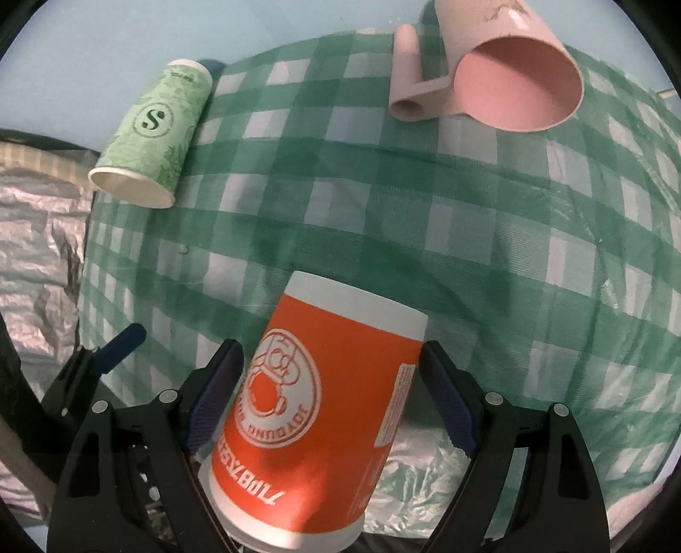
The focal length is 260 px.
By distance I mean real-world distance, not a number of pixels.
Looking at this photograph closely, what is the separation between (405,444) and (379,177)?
0.496ft

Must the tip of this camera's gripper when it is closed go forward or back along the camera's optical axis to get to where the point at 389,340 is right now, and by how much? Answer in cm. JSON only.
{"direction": "back", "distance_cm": 5.1}

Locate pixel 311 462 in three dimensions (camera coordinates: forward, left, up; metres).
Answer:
(0.065, 0.006, -0.056)

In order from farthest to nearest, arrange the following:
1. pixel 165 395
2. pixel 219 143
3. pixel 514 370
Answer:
pixel 219 143 > pixel 514 370 > pixel 165 395

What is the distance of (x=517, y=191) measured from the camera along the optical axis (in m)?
0.110

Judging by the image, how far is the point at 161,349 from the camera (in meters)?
0.194

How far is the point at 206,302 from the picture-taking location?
0.572ft

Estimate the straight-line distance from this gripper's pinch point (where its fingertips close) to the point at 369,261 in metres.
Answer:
0.049

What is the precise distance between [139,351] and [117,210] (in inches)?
7.24

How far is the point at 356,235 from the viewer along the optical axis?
140mm

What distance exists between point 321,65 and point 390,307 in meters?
0.192

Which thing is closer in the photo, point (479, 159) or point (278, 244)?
point (479, 159)

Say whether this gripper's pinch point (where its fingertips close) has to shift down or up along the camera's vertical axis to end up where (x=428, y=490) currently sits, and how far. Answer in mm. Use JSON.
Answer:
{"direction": "down", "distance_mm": 94}

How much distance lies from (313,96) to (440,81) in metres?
0.095

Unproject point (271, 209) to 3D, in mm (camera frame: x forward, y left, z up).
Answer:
(159, 37, 42)

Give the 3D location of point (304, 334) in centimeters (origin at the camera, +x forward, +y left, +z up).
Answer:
(7.7, 0.8, -1.7)

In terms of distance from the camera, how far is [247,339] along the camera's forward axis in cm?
16.0

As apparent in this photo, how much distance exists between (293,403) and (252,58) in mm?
288

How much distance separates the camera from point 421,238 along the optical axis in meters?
0.128

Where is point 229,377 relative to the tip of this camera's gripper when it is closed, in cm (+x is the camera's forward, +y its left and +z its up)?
(-3.3, 4.3, -0.5)

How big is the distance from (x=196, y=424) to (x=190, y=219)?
0.169m

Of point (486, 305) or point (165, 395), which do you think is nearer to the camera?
point (165, 395)

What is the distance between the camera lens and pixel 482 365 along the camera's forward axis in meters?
0.112

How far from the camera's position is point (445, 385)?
0.083 meters

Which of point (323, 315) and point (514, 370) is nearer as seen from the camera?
point (323, 315)

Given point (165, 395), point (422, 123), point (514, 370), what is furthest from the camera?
point (422, 123)

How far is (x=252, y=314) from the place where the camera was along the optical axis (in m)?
0.159
